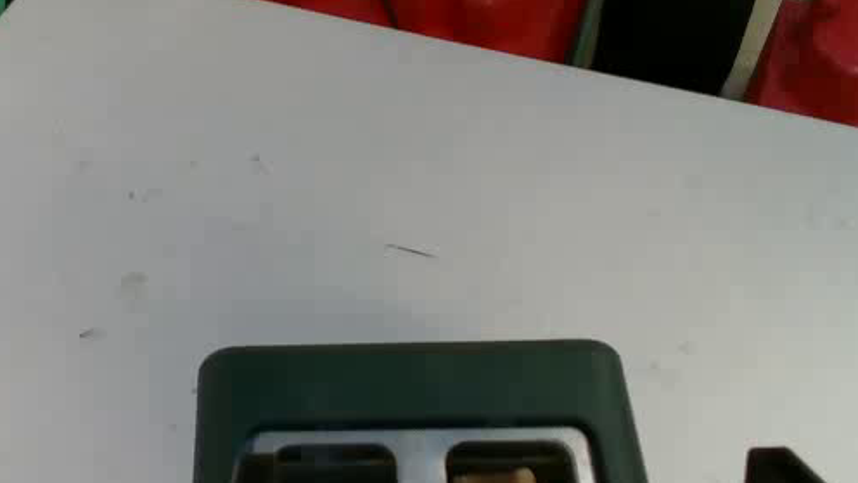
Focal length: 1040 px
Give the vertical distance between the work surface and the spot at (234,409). Approximately 16.5 cm.
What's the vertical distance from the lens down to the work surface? Approximately 42.9 cm.
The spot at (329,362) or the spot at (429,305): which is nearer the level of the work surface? The spot at (429,305).
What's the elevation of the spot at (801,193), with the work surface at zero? Approximately 0.0 cm.
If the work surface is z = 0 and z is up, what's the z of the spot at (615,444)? Approximately 16.7 cm.
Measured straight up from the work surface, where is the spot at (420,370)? Approximately 16.8 cm.
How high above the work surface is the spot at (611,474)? Approximately 16.7 cm.
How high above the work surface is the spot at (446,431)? Approximately 16.8 cm.
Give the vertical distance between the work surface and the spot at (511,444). Approximately 16.6 cm.
